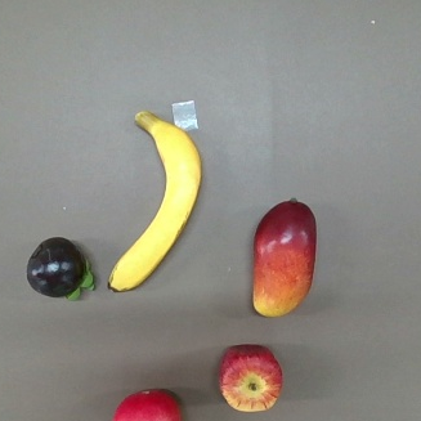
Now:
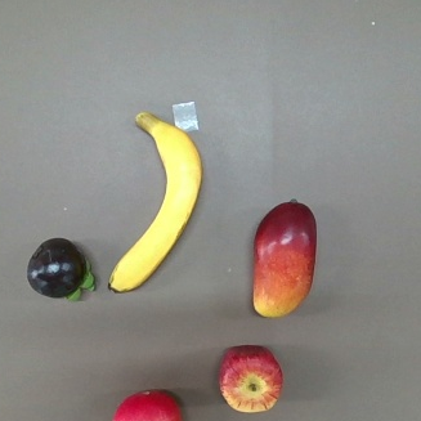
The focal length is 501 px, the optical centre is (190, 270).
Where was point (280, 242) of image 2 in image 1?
[279, 241]
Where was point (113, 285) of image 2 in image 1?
[113, 284]
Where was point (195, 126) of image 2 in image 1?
[194, 125]
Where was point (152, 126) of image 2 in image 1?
[151, 125]
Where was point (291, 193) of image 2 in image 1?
[291, 192]
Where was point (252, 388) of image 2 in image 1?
[252, 387]
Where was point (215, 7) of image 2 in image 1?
[214, 5]
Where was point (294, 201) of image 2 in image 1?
[293, 200]
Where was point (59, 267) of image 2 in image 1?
[59, 266]
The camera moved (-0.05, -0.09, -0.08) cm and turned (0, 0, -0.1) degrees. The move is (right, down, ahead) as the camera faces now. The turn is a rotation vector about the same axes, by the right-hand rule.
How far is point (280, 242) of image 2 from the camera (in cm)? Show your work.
In image 1: (279, 241)
Lens distortion: small
Corrected for the turn = (279, 241) rotated by (0, 0, 0.1) degrees = (279, 241)
Disparity in x = 279 − 280 = -1 px, too small to triangulate
Estimated depth ≈ 49.3 cm
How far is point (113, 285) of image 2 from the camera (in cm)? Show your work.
In image 1: (113, 284)
Lens distortion: small
Corrected for the turn = (113, 284) rotated by (0, 0, 0.1) degrees = (113, 284)
Disparity in y = 284 − 285 = -1 px, too small to triangulate
Estimated depth ≈ 53.1 cm
